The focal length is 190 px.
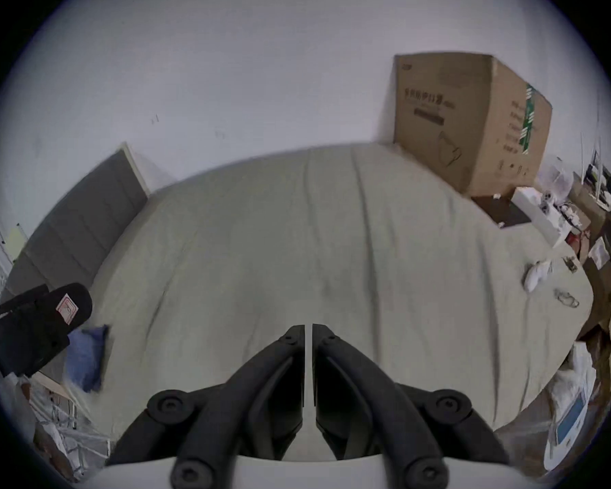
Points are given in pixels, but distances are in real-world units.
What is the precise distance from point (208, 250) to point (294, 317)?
0.300 m

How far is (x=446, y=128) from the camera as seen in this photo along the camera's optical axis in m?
0.499

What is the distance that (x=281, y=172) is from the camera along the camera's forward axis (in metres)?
0.730

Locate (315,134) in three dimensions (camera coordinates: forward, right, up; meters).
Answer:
(0.893, 0.048, 0.566)

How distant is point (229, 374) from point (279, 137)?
98.6cm

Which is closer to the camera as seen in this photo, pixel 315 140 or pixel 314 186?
pixel 314 186

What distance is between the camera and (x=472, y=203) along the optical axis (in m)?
0.479

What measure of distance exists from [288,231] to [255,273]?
0.138 metres

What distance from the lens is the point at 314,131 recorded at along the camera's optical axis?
88.2 cm

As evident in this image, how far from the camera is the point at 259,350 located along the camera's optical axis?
286mm

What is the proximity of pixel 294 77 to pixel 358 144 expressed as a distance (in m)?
0.466

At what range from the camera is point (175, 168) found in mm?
899

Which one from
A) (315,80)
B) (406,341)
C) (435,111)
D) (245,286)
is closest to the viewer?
(406,341)

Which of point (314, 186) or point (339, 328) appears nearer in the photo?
point (339, 328)

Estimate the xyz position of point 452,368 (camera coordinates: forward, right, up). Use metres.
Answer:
(0.206, 0.235, -0.197)

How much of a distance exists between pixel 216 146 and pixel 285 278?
87.1 centimetres

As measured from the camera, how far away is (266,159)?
0.879 meters

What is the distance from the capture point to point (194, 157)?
0.884 m

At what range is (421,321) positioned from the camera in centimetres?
27.6

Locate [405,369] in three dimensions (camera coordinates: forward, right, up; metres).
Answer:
(0.229, 0.151, -0.189)

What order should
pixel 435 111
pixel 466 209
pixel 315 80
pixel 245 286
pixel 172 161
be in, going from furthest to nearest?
pixel 172 161 → pixel 315 80 → pixel 435 111 → pixel 466 209 → pixel 245 286

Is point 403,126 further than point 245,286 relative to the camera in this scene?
Yes

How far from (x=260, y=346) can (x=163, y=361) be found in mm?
219
